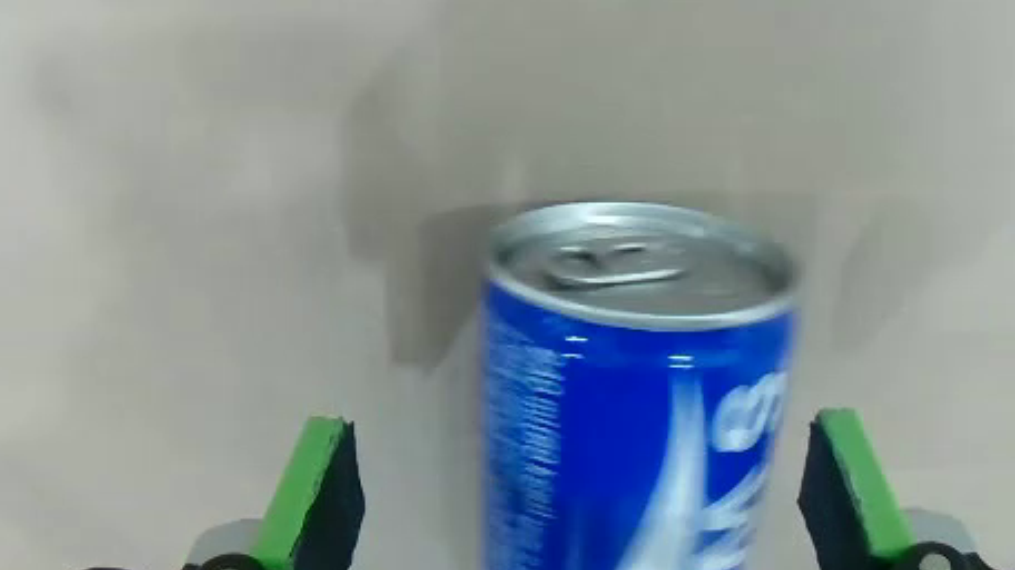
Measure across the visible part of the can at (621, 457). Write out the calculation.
Actual size ≈ 4.6 cm
Endpoints: (485, 452), (765, 464)
Size in pixels = √((765 - 485)² + (464 - 452)²) = 280 px
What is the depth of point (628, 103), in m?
0.148
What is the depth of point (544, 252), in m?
0.137
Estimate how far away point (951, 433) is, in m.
0.166
